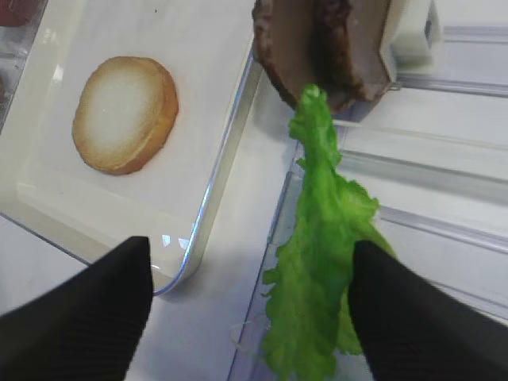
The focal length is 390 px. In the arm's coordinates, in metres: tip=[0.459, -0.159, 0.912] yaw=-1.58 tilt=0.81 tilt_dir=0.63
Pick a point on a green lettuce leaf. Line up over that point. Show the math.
Green lettuce leaf: at (307, 311)
Spot straight below the gripper: (356, 264)
Offset right in the picture ~ 0.007 m (measured in the arm's xy plane; from this camera angle, the point appears left of the landing spot)
Offset up in the picture ~ -0.018 m
Picture right, in the arm's axes = (cos(yaw), sin(yaw)) = (cos(-1.58), sin(-1.58)) = (-0.009, -1.000)
Picture up, in the arm's axes = (-sin(yaw), cos(yaw)) = (1.000, -0.009)
Move = offset right * picture right + offset up * picture up = 0.007 * (-0.009, -1.000) + (-0.018) * (1.000, -0.009) = (-0.018, -0.007) m
Goal = tip + move = (0.459, -0.159) + (-0.018, -0.007) = (0.441, -0.166) m
Length of the move = sqrt((-0.018)**2 + (-0.007)**2) = 0.019 m
Lined up before moving (within 0.02 m)? 0.019 < 0.02, so yes
